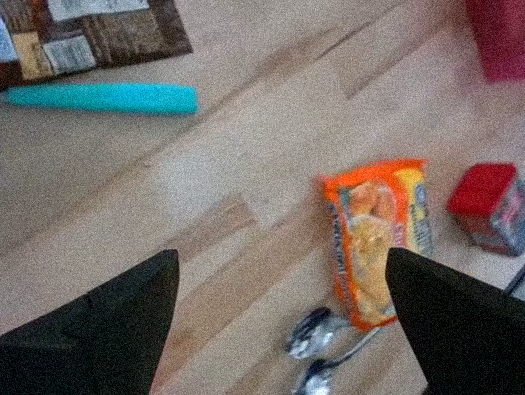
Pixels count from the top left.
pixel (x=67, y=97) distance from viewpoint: 20.2 cm
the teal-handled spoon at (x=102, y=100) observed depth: 21.0 cm
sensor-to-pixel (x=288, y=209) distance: 29.1 cm
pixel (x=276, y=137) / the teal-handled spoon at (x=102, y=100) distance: 12.8 cm
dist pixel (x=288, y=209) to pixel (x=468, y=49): 26.9 cm
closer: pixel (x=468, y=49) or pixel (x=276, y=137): pixel (x=276, y=137)
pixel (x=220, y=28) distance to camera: 25.2 cm
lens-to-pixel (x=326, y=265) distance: 31.4 cm
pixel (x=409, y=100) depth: 34.4 cm
